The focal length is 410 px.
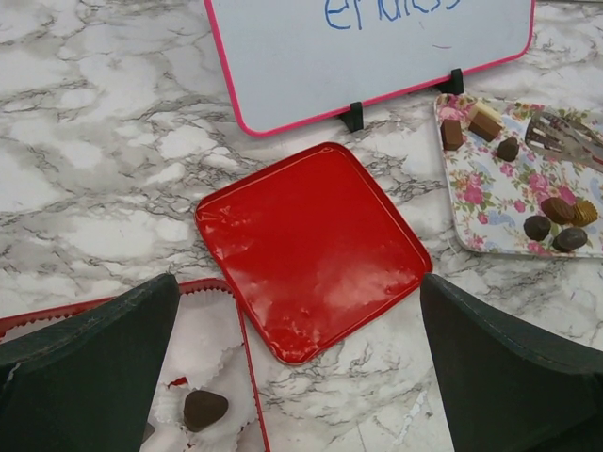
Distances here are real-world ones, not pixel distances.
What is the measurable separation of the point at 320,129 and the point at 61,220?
280mm

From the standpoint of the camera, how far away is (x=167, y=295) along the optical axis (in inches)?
5.44

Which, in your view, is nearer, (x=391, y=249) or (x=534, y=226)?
(x=391, y=249)

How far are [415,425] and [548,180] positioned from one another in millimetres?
336

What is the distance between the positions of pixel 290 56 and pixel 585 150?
292 mm

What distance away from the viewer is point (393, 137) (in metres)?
0.483

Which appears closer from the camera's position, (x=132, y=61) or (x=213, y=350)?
(x=213, y=350)

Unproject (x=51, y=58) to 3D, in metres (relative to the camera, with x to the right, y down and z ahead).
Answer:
(-0.277, -0.185, 0.461)

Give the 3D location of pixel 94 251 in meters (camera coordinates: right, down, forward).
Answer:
(-0.188, 0.024, 0.377)

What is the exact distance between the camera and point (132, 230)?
39.1cm

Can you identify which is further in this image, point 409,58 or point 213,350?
point 409,58

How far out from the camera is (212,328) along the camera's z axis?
350mm

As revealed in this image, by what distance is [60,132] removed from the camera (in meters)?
0.424

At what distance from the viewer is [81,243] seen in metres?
0.379

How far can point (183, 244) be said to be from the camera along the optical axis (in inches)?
15.41

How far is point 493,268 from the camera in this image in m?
0.428

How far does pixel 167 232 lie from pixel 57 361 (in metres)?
0.326

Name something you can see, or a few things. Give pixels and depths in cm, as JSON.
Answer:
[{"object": "red box", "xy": [8, 325], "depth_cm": 30.9}]
